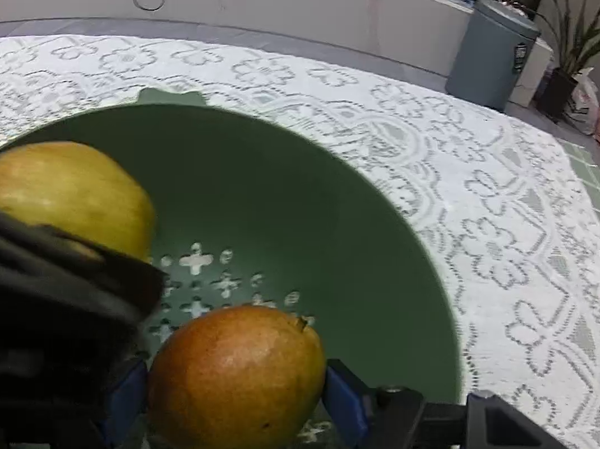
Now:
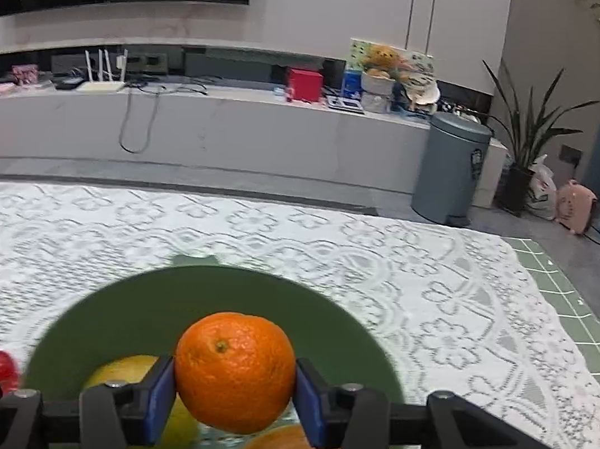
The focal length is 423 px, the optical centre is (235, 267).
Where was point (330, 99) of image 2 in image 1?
out of view
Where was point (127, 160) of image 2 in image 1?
[141, 18]
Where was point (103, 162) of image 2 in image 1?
[115, 20]
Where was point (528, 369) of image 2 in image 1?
[580, 304]
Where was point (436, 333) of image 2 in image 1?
[480, 236]
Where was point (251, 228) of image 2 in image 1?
[260, 79]
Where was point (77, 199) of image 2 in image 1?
[57, 48]
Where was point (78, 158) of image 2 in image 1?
[88, 17]
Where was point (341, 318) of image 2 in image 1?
[370, 200]
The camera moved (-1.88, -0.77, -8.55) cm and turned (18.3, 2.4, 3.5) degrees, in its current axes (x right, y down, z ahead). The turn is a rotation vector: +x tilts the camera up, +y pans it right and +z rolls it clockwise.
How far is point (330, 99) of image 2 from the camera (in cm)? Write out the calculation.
In image 1: out of view, so can't triangulate
Depth by eye ≈ 167.7 cm
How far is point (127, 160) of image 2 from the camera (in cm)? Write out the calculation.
In image 1: (141, 18)
Lens distortion: too large to triangulate
Depth by eye ≈ 175.0 cm
